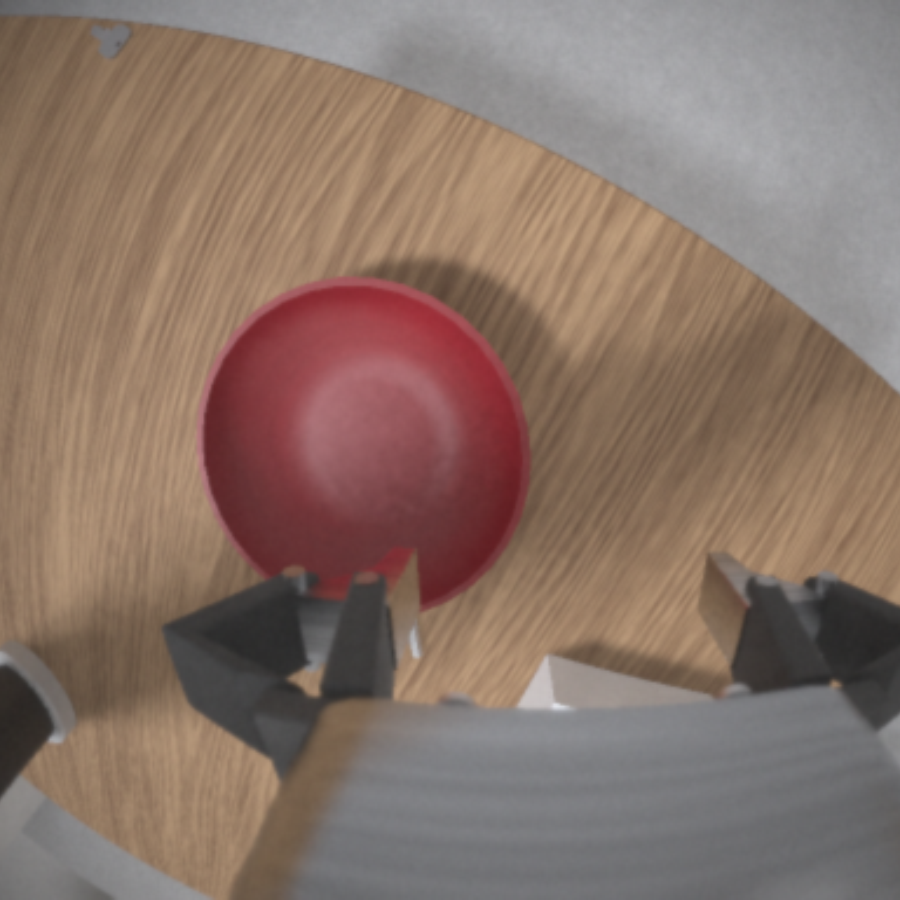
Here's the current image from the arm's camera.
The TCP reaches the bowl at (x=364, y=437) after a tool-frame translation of 75 mm to the left, 13 mm up and 96 mm forward.
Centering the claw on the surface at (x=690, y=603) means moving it 73 mm to the right and 74 mm down.
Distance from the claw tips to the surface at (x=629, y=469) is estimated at 112 mm.
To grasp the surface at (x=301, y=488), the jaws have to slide left.
